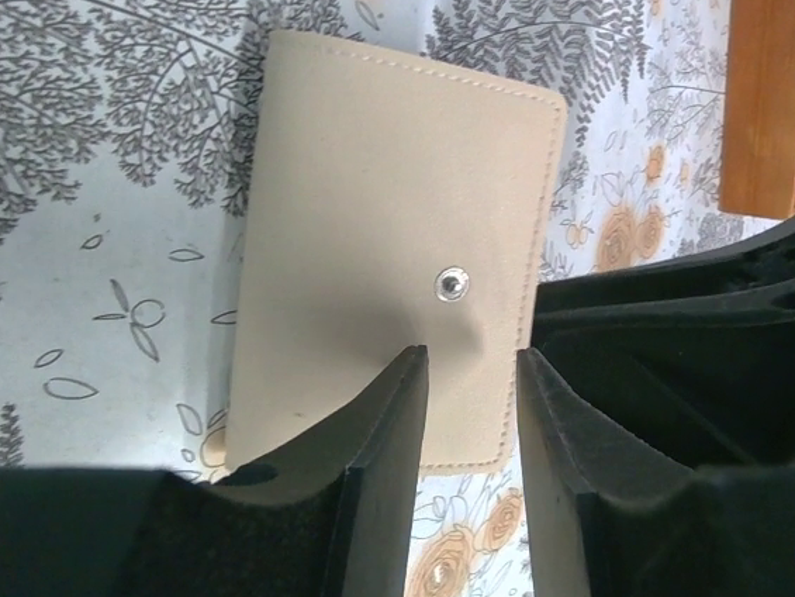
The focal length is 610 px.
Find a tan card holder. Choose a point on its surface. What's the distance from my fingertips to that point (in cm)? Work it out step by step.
Where the fingertips would meet: pixel (472, 357), depth ≈ 14.9 cm
Tan card holder: pixel (410, 144), depth ≈ 14.2 cm
Ahead = object depth - fingertip depth = 14.2 - 14.9 = -0.7 cm
Right of the fingertips ≈ -1.5 cm
Down from the fingertips ≈ -5.1 cm
Total distance = sqrt(ahead^2 + right^2 + down^2) = sqrt((-0.7)^2 + (-1.5)^2 + (-5.1)^2) = 5.4 cm
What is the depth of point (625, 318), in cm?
16.3
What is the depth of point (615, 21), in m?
0.264
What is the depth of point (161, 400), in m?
0.138
